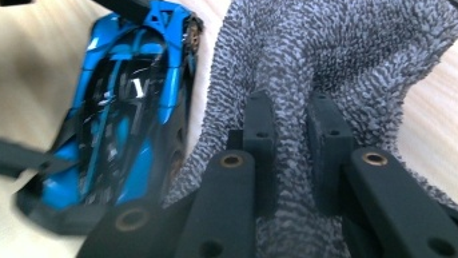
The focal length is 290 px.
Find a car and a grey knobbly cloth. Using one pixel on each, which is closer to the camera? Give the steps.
Car: pixel (123, 131), depth: about 14.6 cm
Grey knobbly cloth: pixel (347, 38), depth: about 8.5 cm
Compare the depths: 8.5 < 14.6
Closer: grey knobbly cloth
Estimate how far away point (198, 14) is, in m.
0.217
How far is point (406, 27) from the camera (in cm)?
8.5
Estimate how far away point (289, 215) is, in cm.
7.0
